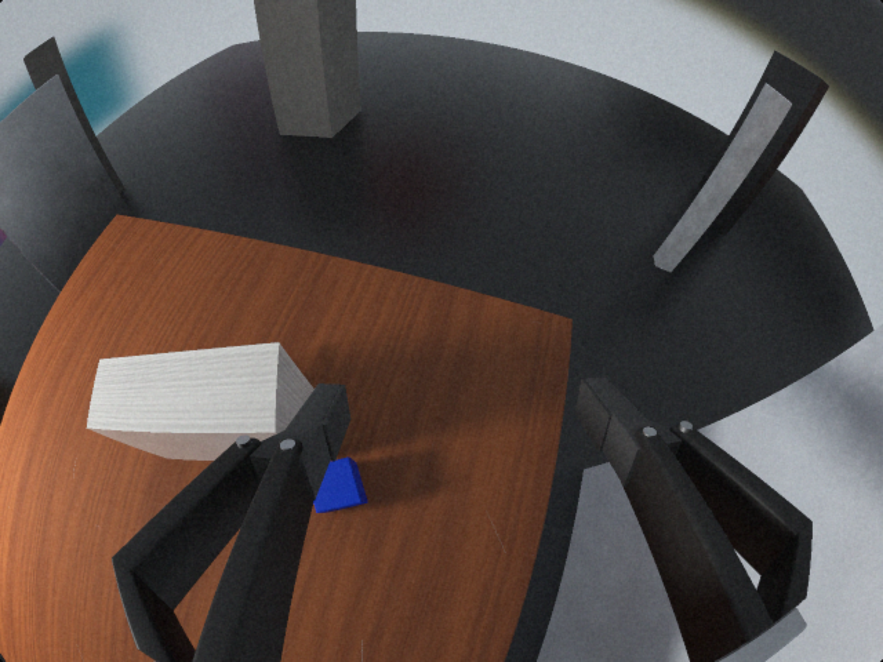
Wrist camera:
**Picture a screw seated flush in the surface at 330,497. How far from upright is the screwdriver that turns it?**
0 deg

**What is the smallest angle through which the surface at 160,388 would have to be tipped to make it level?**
0 deg

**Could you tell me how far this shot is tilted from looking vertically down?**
29 deg

